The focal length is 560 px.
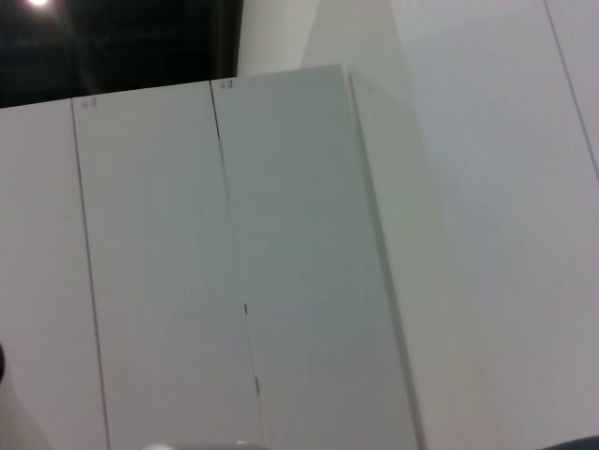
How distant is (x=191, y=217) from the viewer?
1.33 meters

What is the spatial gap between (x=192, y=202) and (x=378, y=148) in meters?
0.46

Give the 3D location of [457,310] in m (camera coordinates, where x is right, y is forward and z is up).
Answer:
(0.272, 1.022, -0.151)

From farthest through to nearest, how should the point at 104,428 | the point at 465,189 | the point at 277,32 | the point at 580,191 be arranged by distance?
the point at 277,32 → the point at 104,428 → the point at 465,189 → the point at 580,191

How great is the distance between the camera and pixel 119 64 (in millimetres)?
4143

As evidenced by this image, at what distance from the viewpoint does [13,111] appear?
1368mm

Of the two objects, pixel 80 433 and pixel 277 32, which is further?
pixel 277 32

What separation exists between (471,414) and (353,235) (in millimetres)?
495

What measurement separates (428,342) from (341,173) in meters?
0.47

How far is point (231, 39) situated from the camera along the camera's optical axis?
3.73 m

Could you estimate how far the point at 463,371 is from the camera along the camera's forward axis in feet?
3.38

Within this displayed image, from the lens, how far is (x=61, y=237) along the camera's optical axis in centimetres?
128.6

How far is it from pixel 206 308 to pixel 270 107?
535 mm

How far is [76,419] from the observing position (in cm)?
119.2

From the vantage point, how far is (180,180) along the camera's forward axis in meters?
1.35

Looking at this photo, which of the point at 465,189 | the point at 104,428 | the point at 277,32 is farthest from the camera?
the point at 277,32

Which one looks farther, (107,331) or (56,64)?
(56,64)

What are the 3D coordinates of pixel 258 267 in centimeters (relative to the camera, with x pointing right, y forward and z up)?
(-11.0, 131.6, -9.5)

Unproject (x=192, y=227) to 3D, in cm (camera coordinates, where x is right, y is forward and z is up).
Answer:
(-26.5, 132.5, -0.1)

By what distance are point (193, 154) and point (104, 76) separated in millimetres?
3108

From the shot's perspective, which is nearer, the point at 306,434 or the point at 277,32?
the point at 306,434

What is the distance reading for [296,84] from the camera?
148.0 cm

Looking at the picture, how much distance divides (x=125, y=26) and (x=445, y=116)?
366.4 cm
